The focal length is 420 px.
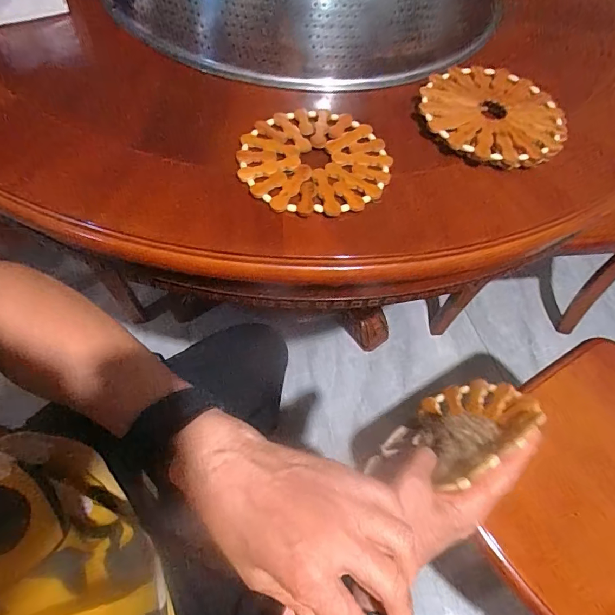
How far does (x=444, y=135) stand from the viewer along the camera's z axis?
0.48 metres

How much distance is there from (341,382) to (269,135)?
755 millimetres

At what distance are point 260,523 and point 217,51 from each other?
1.743ft

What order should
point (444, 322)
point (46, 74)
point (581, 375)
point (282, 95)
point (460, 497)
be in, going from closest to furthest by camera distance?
point (460, 497), point (282, 95), point (46, 74), point (581, 375), point (444, 322)

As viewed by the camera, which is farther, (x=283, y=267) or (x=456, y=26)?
(x=456, y=26)

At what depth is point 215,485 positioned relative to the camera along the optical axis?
0.26m

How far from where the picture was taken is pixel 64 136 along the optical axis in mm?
711

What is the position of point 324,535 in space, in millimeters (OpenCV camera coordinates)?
(9, 127, 234)

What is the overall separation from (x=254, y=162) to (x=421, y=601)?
37.14 inches

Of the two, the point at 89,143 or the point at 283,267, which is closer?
the point at 283,267

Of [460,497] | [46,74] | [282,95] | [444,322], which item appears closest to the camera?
[460,497]

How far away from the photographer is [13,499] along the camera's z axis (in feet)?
0.77

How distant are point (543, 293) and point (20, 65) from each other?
1.32 m

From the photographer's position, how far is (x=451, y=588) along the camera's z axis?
907 mm

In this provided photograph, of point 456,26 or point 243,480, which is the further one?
point 456,26

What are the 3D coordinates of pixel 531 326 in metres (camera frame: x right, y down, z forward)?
(0.635, 0.056, 1.205)

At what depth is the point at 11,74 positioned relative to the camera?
0.62 metres

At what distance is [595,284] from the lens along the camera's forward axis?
106.1 cm

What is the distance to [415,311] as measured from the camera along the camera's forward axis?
3.752 ft

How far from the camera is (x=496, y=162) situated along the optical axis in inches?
18.48

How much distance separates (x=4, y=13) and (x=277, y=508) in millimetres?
666

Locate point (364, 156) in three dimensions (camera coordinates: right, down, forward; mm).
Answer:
(62, -163, 467)

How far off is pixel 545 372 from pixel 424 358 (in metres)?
0.41
